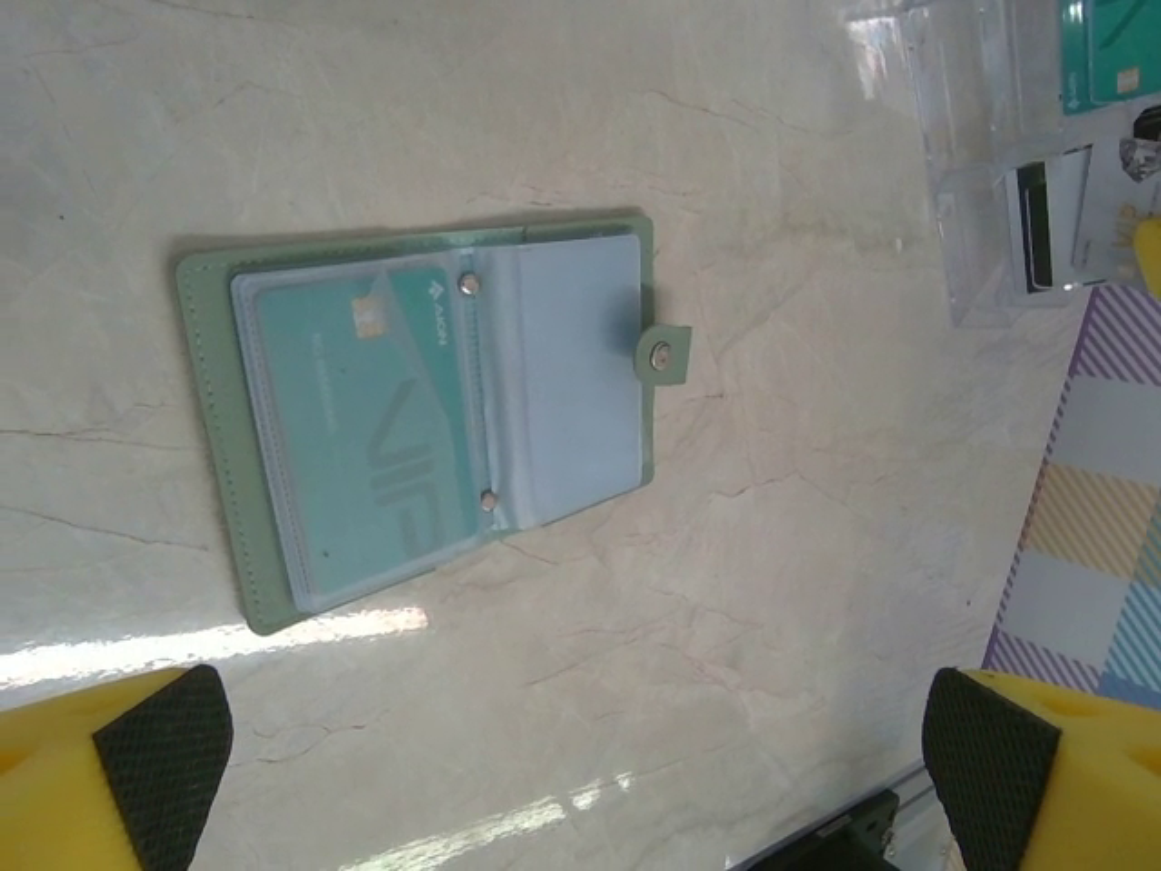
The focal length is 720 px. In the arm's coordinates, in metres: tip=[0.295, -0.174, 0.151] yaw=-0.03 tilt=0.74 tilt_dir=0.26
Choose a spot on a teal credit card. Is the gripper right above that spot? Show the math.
Teal credit card: at (365, 436)
Where the gripper would land: (253, 483)
Offset right in the picture: about 0.032 m
Offset up in the picture: about 0.007 m
Picture right, in the arm's axes = (cos(yaw), sin(yaw)) = (cos(-0.03), sin(-0.03)) = (1.000, -0.030)
Picture up, in the arm's axes = (-sin(yaw), cos(yaw)) = (0.030, 1.000)
Move = offset right * picture right + offset up * picture up = 0.032 * (1.000, -0.030) + 0.007 * (0.030, 1.000) = (0.032, 0.006) m
Goal = tip + move = (0.295, -0.174) + (0.032, 0.006) = (0.327, -0.168) m
Distance to move = sqrt(0.032^2 + 0.006^2) = 0.033 m
Lined up (within 0.02 m)? 0.033 >= 0.02, so no
